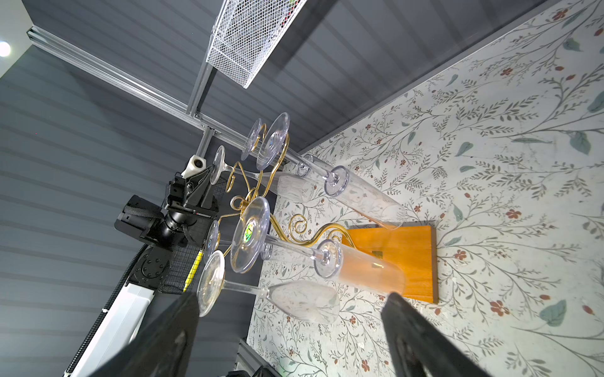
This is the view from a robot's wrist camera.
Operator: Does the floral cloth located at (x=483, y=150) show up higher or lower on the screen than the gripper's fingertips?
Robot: Higher
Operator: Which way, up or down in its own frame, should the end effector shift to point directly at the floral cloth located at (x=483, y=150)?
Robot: down
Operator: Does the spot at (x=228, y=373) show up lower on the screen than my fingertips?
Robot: Yes
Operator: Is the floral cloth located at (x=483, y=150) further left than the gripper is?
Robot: No
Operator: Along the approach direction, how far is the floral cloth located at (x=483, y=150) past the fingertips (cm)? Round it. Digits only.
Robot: 29
